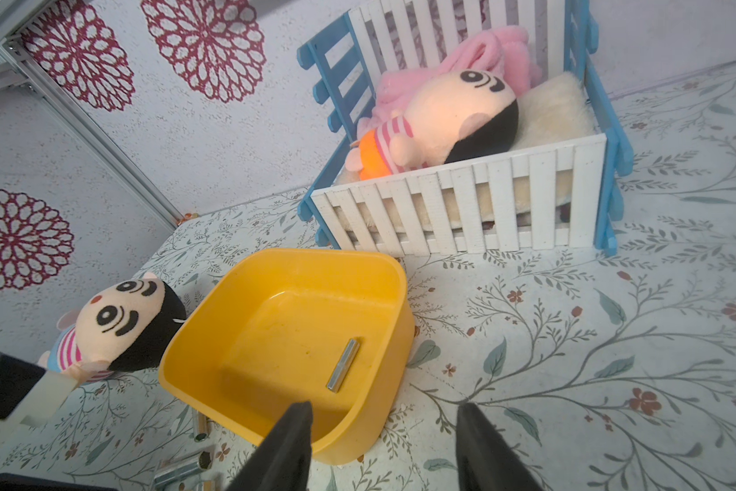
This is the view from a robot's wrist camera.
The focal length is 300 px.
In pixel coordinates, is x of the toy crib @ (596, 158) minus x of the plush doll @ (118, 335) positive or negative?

positive

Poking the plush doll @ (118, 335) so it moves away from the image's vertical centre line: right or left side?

right

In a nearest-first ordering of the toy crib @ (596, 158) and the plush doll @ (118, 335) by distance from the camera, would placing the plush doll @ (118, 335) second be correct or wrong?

correct

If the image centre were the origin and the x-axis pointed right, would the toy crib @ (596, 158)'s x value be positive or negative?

positive

